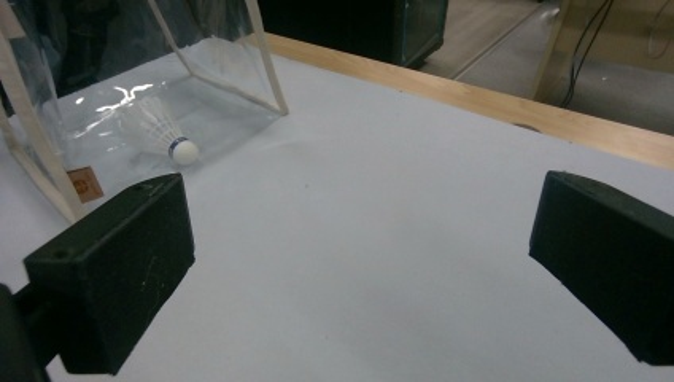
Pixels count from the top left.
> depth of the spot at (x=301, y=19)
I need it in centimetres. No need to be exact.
168 centimetres
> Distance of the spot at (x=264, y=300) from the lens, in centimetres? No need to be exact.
25 centimetres
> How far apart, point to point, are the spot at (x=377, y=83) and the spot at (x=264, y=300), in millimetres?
376 millimetres
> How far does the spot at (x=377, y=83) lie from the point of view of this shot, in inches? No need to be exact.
20 inches
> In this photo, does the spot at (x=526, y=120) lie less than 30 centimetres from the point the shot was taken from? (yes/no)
No
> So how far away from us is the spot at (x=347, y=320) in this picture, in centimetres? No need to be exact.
24 centimetres
